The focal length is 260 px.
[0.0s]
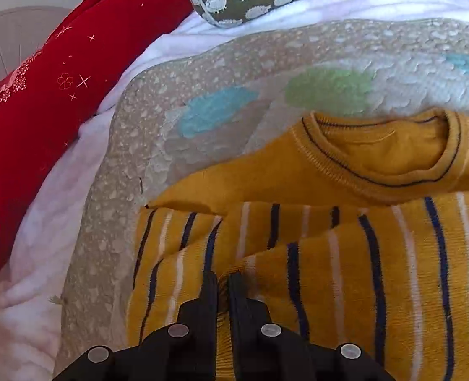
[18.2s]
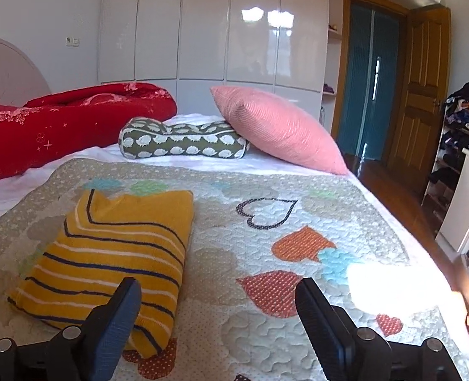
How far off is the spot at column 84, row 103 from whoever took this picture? 113.2 cm
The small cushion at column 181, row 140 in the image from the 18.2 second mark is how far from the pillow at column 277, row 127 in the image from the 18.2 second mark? 29.9 cm
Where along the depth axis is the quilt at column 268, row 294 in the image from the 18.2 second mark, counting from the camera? 31.7 cm
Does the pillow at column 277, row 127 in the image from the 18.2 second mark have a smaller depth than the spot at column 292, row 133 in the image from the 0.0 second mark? no
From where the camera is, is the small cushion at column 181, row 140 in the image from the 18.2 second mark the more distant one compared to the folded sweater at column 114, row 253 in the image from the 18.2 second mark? yes
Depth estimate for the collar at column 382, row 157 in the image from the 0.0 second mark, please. 16.5 cm
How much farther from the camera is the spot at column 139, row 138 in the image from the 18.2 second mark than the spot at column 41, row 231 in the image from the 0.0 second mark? 36.2 cm
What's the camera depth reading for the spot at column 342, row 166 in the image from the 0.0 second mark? 17.5 cm
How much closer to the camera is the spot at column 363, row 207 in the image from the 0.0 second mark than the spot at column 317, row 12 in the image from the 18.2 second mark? 159.9 cm
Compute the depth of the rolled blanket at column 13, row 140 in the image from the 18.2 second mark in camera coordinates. 54.8 cm
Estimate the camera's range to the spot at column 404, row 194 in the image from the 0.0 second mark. 14.5 cm
